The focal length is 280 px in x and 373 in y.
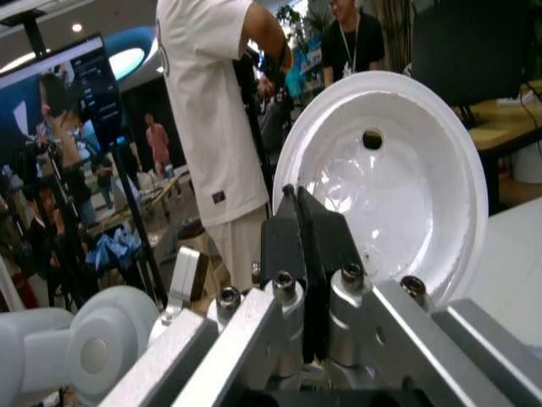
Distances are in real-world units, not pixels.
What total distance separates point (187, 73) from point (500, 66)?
1.156 m

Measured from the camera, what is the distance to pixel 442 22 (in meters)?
1.276

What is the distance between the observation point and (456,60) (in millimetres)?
1214

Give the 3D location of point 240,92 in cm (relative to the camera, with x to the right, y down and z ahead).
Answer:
(-9.4, -30.1, 99.2)

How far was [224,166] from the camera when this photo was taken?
0.980 metres

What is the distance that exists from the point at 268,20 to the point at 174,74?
0.338 metres

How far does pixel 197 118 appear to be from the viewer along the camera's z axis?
37.57 inches

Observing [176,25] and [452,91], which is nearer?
[176,25]

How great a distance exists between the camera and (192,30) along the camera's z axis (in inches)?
34.29

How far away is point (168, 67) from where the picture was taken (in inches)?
36.97

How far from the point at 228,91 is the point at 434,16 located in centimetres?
109.8

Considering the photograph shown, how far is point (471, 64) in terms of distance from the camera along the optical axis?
3.735ft

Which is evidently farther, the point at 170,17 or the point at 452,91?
the point at 452,91

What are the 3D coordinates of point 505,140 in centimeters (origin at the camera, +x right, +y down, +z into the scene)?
(91.6, -18.3, 103.3)

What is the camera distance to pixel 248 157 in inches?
39.51

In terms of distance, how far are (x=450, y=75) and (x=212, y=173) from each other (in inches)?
44.88

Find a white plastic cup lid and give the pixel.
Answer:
[398, 170]
